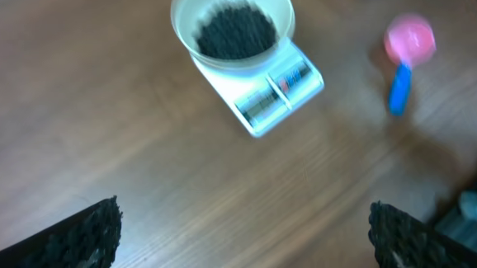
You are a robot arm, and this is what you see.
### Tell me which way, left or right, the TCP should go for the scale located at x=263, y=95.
Right

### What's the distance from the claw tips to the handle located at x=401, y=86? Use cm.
43.0cm

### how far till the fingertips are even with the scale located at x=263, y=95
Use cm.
32.6cm

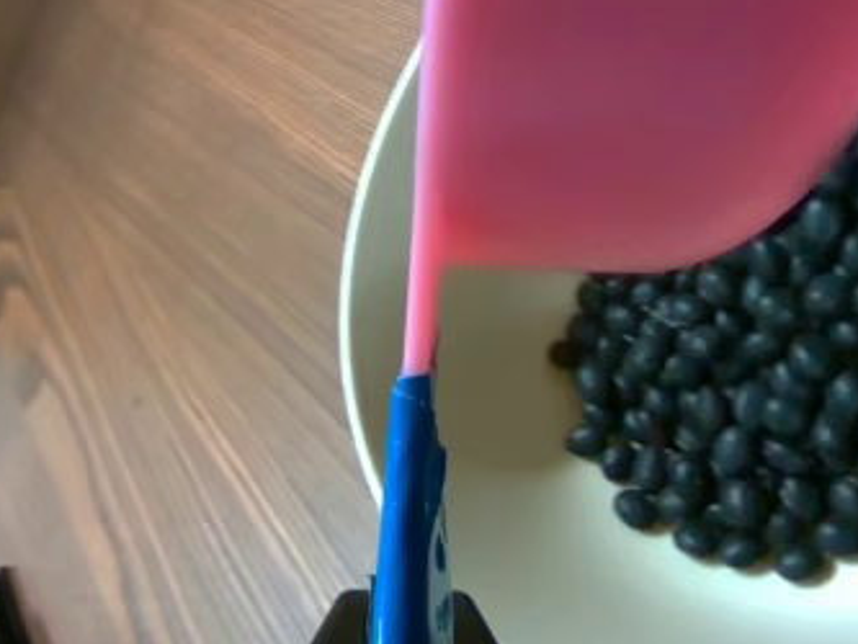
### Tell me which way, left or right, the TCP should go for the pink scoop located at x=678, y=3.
Right

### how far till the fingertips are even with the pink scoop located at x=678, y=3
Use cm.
1.1cm

